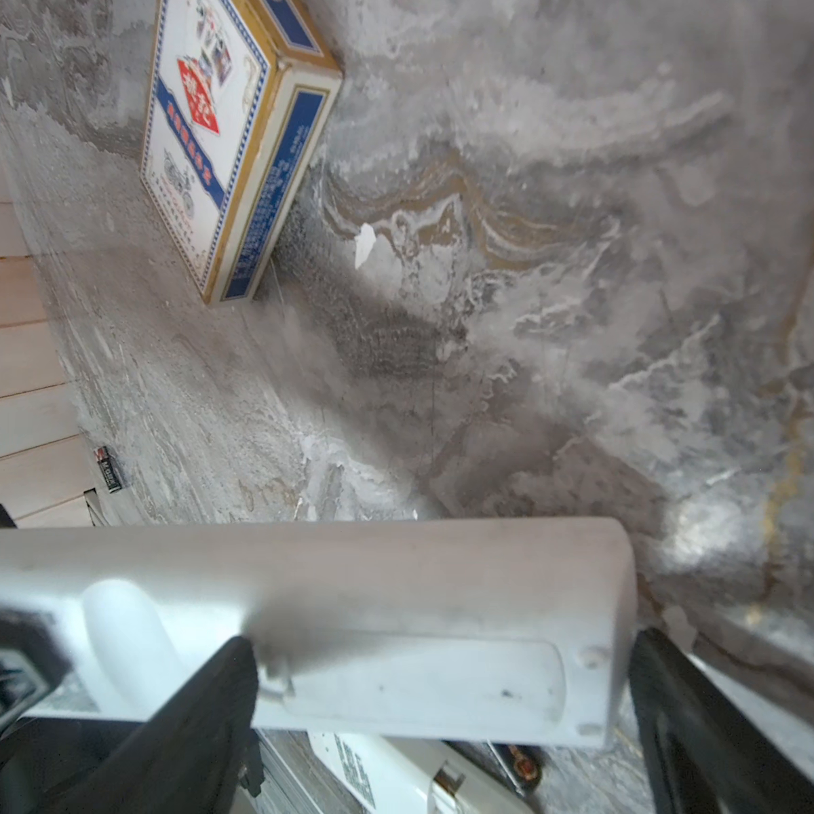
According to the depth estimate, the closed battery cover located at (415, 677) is 9 centimeters from the camera.
